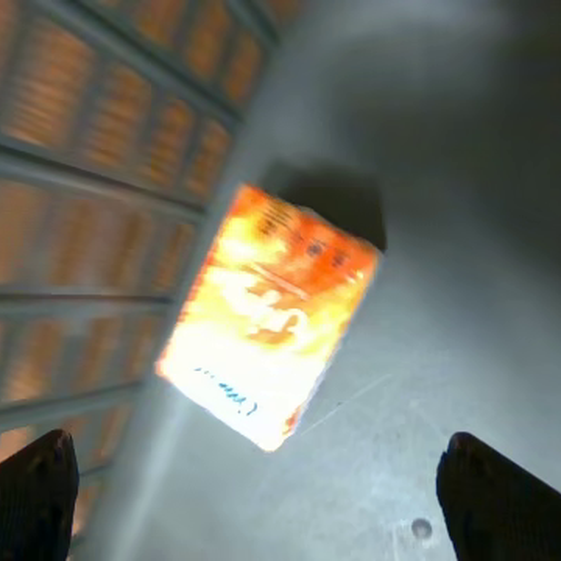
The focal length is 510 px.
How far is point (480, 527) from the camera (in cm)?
8.1
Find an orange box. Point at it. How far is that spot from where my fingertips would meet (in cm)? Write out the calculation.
Where the fingertips would meet: pixel (248, 460), depth ≈ 9.5 cm
Orange box: pixel (287, 273), depth ≈ 15.3 cm
Ahead = object depth - fingertip depth = 15.3 - 9.5 = 5.8 cm
Right of the fingertips ≈ 1.1 cm
Down from the fingertips ≈ -3.6 cm
Straight-line distance = √(ahead² + right² + down²) = √(5.8² + 1.1² + (-3.6)²) = 6.9 cm
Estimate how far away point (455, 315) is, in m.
0.163
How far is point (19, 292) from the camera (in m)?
0.129
